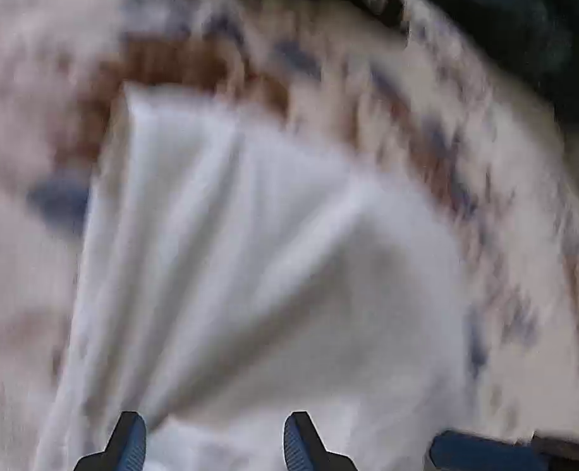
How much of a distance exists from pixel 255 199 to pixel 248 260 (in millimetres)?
24

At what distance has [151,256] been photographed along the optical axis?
120 mm

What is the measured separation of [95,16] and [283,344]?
185mm

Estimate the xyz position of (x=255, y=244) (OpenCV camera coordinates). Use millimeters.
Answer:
(-12, 3, 138)

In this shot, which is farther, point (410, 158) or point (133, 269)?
point (410, 158)

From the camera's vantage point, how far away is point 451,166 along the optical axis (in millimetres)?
296

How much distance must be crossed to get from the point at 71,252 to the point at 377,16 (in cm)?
33.8

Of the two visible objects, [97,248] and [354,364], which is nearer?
[97,248]

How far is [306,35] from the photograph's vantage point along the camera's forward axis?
0.831ft

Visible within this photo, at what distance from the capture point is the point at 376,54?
300 mm

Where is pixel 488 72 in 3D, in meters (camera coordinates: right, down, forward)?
(0.305, -0.255, 0.495)

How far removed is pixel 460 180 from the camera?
0.298 m

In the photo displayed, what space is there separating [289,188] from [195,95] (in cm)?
6.9

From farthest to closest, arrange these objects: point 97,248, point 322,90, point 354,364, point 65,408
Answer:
point 322,90
point 354,364
point 97,248
point 65,408

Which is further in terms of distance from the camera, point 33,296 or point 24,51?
point 24,51

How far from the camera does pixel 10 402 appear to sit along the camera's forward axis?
0.085 m

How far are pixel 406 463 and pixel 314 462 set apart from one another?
8.4 centimetres

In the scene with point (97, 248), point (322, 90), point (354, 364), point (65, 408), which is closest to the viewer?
point (65, 408)

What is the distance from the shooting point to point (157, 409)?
11.1cm

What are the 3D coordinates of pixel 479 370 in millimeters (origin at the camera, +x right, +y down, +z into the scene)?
(130, 80, 225)

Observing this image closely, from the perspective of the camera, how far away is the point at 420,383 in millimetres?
163

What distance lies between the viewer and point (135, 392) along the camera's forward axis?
10.8cm
